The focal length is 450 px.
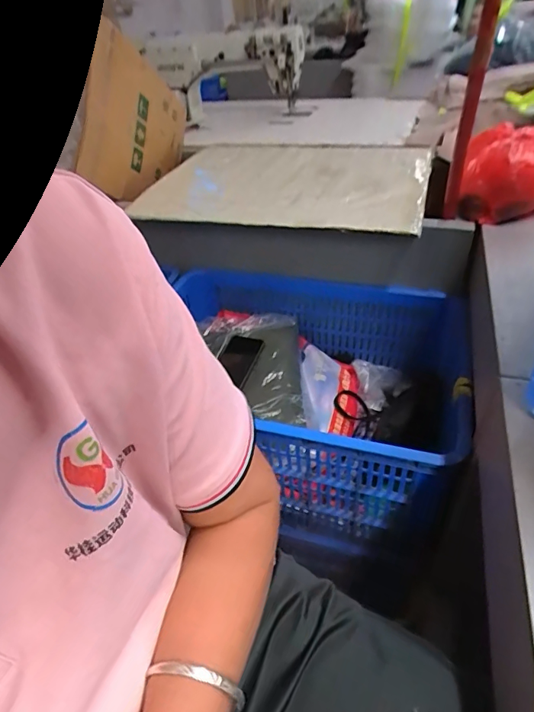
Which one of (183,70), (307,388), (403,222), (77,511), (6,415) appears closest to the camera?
(6,415)

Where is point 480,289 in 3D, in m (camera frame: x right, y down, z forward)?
(0.336, -0.105, 0.709)

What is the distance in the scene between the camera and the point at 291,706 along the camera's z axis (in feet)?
1.271

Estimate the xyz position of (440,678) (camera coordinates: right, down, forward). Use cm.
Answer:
(15.0, 27.9, 38.8)

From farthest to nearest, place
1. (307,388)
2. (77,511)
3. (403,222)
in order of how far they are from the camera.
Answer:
(307,388) > (403,222) > (77,511)

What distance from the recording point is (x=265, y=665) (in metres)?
0.400

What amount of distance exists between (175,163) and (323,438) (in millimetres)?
924

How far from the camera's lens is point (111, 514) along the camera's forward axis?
0.730 ft

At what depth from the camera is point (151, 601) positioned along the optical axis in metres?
0.278

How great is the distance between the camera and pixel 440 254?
31.71 inches

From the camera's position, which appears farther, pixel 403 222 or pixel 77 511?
pixel 403 222

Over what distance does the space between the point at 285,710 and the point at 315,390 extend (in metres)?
0.584

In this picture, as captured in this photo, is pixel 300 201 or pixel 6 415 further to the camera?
pixel 300 201

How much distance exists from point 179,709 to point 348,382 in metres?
0.767

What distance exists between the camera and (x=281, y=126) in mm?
1423

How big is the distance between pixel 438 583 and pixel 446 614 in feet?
0.170

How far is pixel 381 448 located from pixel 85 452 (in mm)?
484

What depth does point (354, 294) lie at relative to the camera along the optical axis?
922 millimetres

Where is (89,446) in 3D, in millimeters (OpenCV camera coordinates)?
(-81, 41, 206)

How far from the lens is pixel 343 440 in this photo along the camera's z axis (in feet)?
2.052

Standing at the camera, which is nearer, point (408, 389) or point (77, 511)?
point (77, 511)

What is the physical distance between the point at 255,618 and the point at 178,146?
3.919 ft

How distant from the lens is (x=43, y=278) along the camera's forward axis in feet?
0.637
